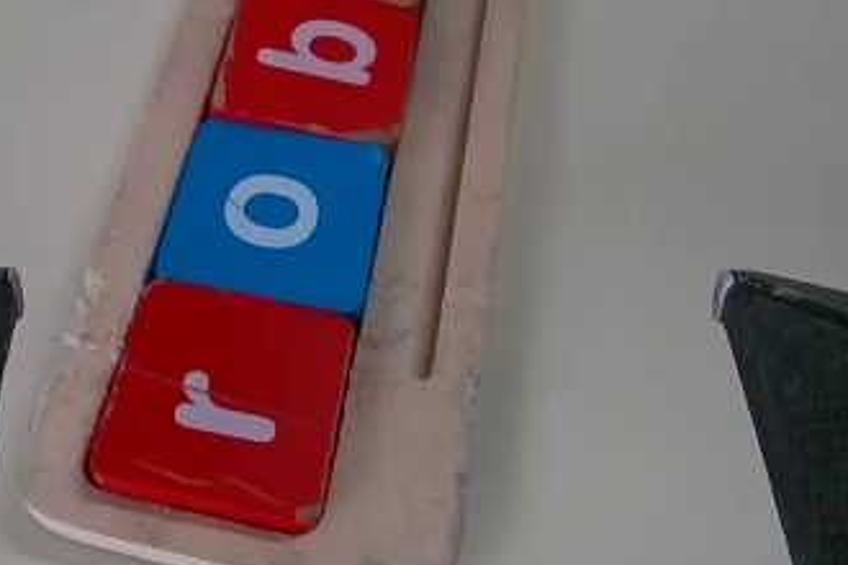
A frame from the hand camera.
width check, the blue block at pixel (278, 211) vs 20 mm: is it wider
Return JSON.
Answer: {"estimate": true}
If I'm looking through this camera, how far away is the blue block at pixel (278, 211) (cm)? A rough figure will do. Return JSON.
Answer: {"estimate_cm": 16}
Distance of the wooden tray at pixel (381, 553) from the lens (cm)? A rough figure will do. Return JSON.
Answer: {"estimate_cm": 14}
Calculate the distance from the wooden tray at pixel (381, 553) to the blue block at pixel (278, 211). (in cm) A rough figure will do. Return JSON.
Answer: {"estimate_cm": 5}
